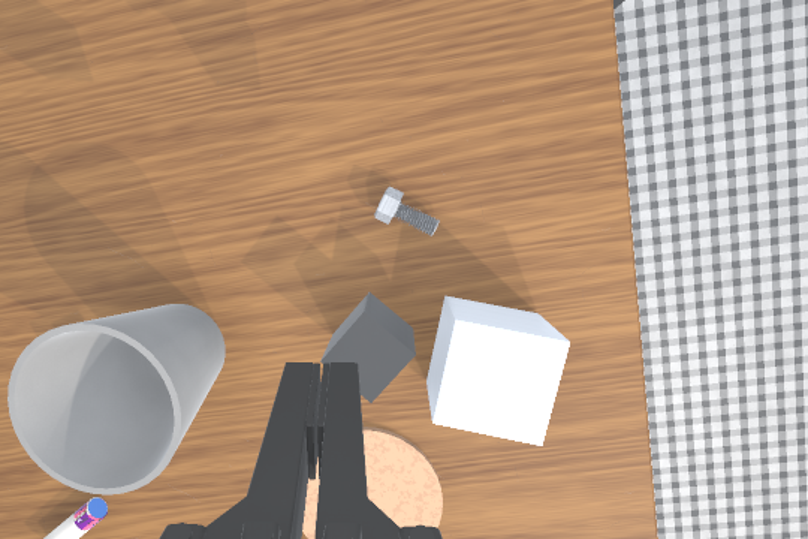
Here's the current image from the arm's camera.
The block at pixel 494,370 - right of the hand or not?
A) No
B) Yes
B)
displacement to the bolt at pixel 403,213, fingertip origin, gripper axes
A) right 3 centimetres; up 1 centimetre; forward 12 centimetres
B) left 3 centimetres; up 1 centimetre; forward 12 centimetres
A)
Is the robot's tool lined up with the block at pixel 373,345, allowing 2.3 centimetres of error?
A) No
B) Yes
A)
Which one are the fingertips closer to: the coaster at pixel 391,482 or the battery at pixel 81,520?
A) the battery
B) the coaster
B)
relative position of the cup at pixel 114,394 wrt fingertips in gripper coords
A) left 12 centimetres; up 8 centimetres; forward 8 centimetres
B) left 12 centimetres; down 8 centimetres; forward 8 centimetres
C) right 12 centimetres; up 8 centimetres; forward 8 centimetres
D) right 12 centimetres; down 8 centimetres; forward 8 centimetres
B)
